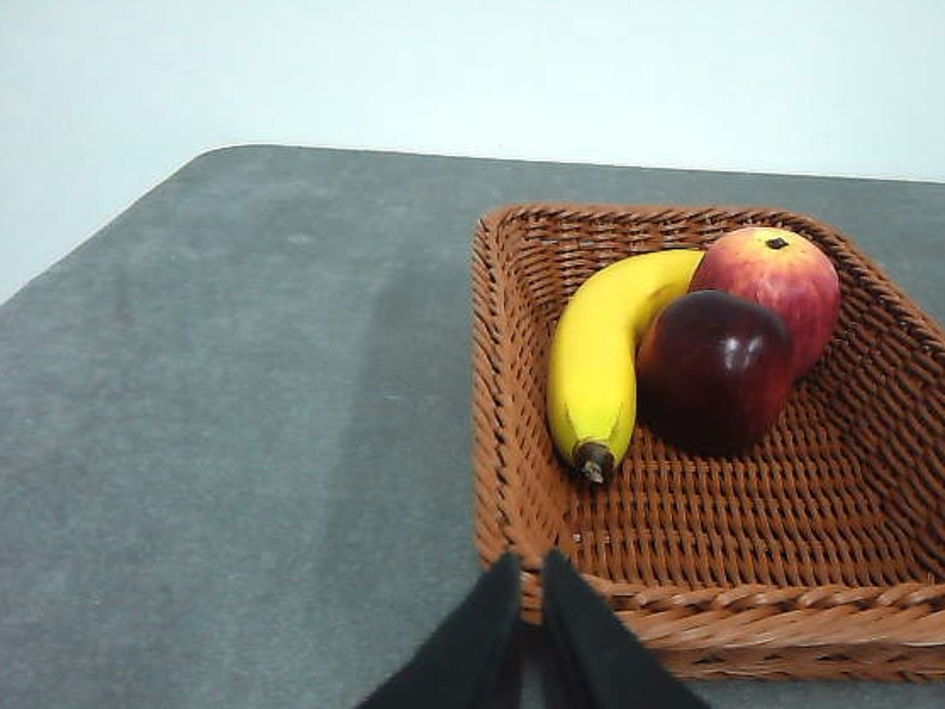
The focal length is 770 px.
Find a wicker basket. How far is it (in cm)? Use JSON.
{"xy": [879, 541], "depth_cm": 28.9}
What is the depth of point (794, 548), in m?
0.28
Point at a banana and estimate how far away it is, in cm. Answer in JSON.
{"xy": [604, 321], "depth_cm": 33.8}
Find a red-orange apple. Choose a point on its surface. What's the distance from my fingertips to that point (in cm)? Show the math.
Where the fingertips would meet: at (538, 573), depth: about 12.3 cm
Red-orange apple: at (766, 265), depth: about 34.0 cm
Forward = object depth - fingertip depth = 34.0 - 12.3 = 21.7 cm
Right of the fingertips: about 10.2 cm
Down from the fingertips: about -8.4 cm
Total distance = sqrt(forward^2 + right^2 + down^2) = sqrt(21.7^2 + 10.2^2 + (-8.4)^2) = 25.4 cm
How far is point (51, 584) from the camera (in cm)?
26.4
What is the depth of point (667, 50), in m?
0.66
